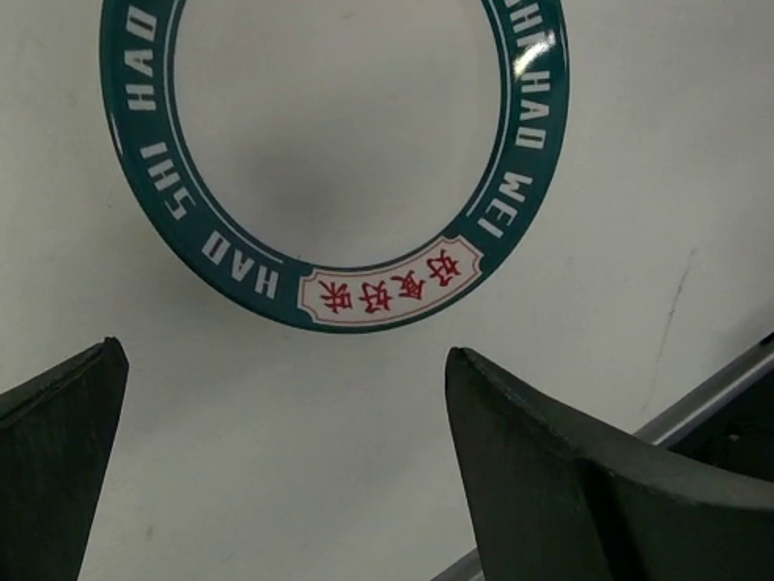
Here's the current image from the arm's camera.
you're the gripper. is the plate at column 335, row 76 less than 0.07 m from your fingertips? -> no
